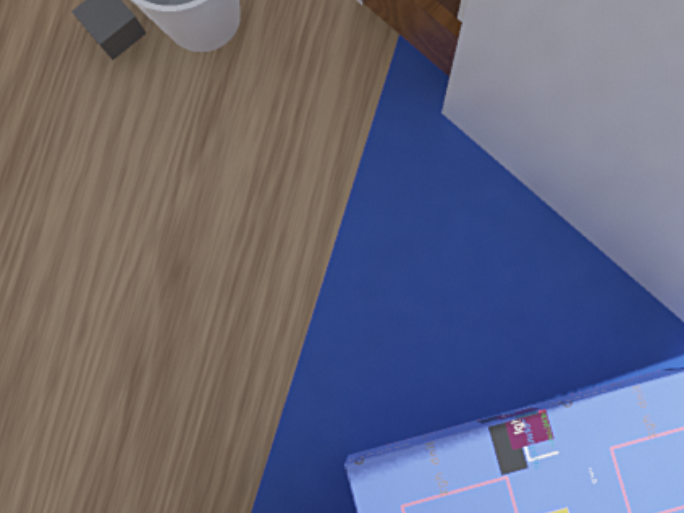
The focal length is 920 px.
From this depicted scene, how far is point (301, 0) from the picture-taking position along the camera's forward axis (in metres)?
0.572

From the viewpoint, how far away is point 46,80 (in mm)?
571

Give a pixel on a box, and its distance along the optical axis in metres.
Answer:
[540,481], 0.461 metres

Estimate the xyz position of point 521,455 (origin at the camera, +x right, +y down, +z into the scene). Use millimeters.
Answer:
(91, 101, 463)

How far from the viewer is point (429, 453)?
1.527ft

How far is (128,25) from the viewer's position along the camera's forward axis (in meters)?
0.550

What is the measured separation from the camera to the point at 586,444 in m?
0.463

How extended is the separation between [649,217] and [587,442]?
0.118 meters

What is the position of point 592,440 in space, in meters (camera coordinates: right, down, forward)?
(0.128, 0.094, 0.463)

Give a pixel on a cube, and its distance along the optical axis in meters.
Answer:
(109, 21), 0.547 meters

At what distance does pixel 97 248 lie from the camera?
1.824 ft

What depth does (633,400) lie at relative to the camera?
0.465 meters

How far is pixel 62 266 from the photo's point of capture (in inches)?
21.86
